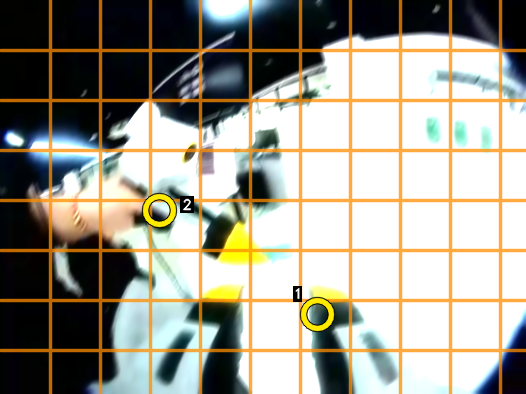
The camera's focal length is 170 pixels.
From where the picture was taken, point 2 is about 0.136 m away.
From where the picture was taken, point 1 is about 0.072 m away.
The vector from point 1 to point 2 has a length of 0.152 m.
